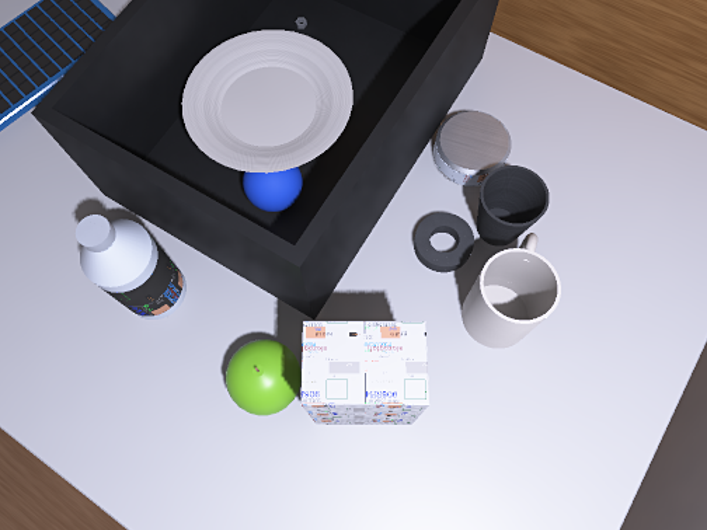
- the bottle located at <129, 267>-to-cup located at <509, 204> depth gap: 14 cm
- sensor-to-spot at <234, 110> distance: 67 cm
- distance camera to the spot at <333, 104>: 66 cm
- which farther the spot at <595, 303> vs the spot at <80, 32>: The spot at <80, 32>
- extra depth of the spot at <216, 10> over the spot at <243, 262>: 10 cm
- distance from camera to the plate located at <267, 101>: 67 cm
